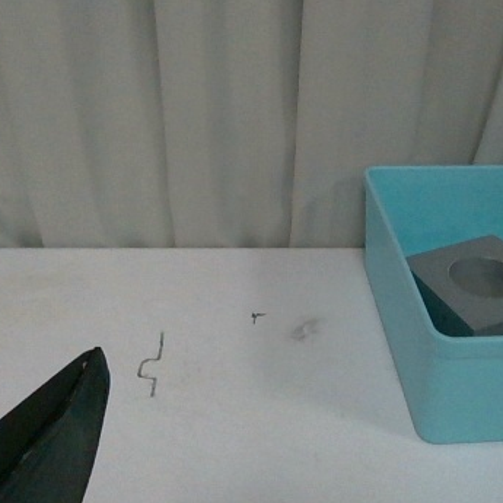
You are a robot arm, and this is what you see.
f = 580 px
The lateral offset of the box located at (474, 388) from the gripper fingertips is 0.113 m to the right.
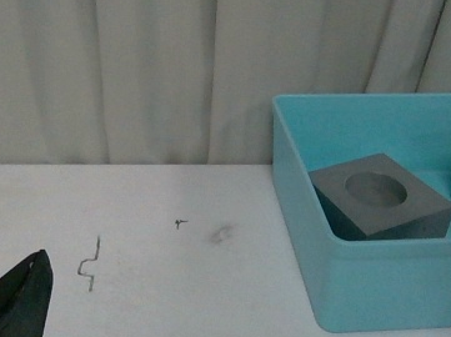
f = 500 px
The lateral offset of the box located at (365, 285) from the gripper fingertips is 0.113 m to the right.
